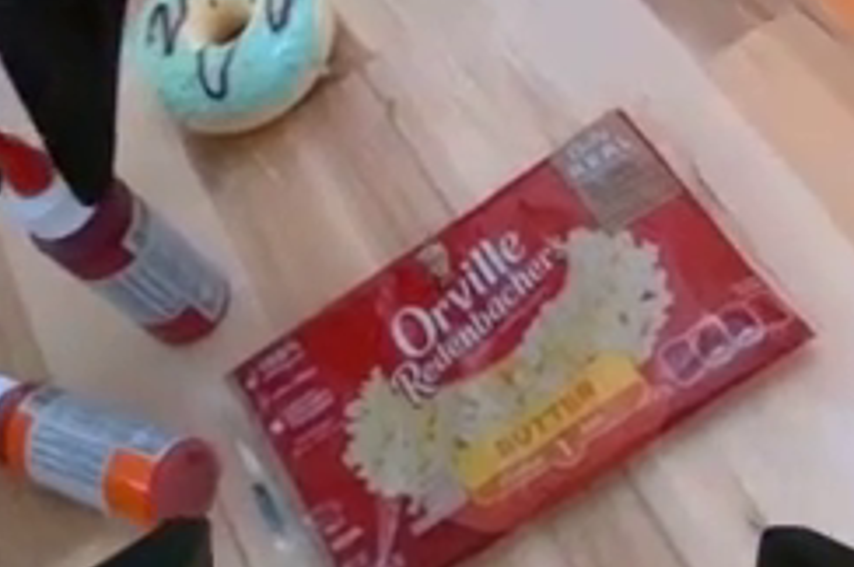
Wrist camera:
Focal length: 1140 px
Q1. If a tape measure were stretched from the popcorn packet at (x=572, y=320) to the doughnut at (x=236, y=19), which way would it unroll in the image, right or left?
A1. left

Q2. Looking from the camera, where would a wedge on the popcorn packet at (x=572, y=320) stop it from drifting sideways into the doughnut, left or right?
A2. left

